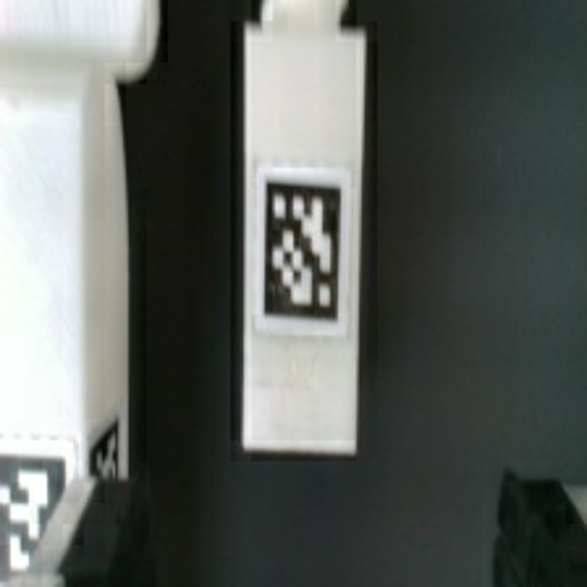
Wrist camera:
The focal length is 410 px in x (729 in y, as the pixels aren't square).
### how far away is the point at (x=53, y=140) from the camera in this shot
Give it in m. A rough figure will do.
0.11 meters

### Next: the point at (x=355, y=475) or the point at (x=268, y=383), which is closer to the camera?
the point at (x=268, y=383)

### Check if the point at (x=37, y=507) is closer to camera than the point at (x=470, y=404). Yes or no?
yes

### Compute the norm of the vector from the point at (x=268, y=383) to the point at (x=37, y=507). Give it in m. A rough figure will do.
0.06 meters

### How far is the point at (x=271, y=258) from where the picture was taken in m? A rough figure will do.
0.11 meters

### Along the viewing direction, how far away is the point at (x=24, y=509) in m? A rough figure will do.
0.11 meters

### Any idea how far the point at (x=271, y=258) is from the point at (x=355, y=475) in m? A rough figure will do.
0.06 meters

